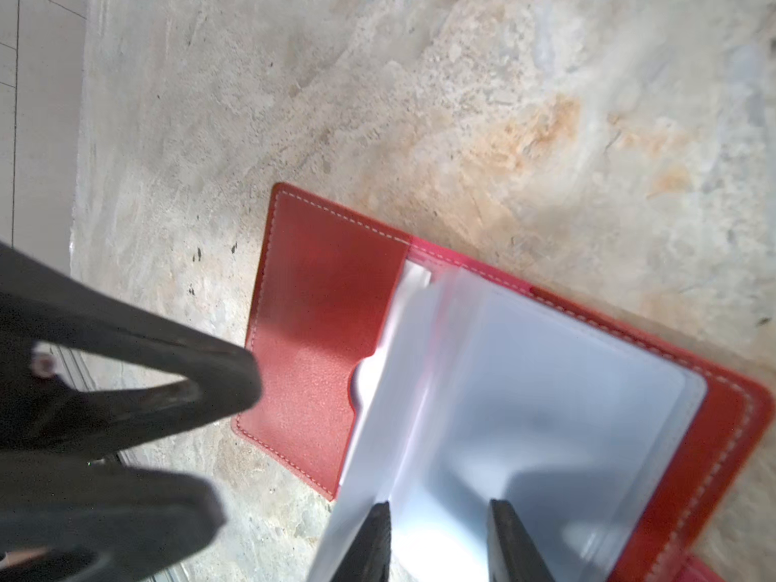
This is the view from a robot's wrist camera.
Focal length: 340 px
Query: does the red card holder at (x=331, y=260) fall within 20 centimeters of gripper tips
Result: Yes
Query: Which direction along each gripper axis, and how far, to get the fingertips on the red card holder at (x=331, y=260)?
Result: 4.3 centimeters to the left, 4.6 centimeters up, 7.8 centimeters forward
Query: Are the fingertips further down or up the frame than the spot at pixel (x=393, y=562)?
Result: Up
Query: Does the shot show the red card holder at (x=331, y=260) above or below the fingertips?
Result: Above
